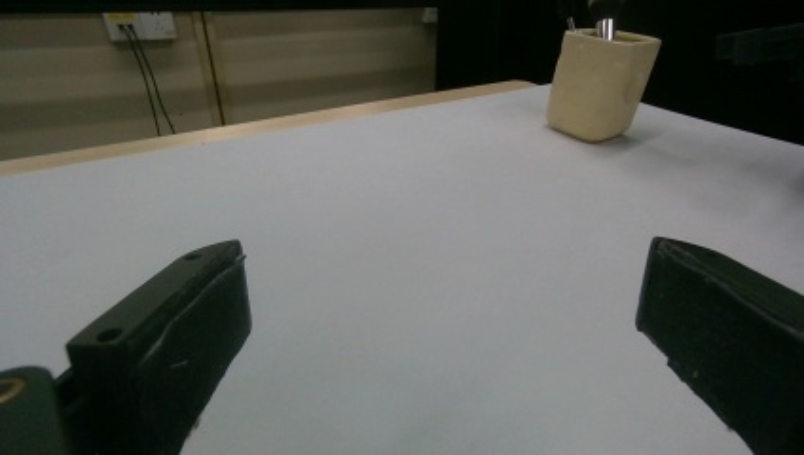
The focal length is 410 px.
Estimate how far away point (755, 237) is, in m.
0.32
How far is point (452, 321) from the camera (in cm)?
23.4
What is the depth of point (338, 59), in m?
1.66
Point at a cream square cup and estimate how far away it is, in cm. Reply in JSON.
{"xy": [602, 76], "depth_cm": 43.2}
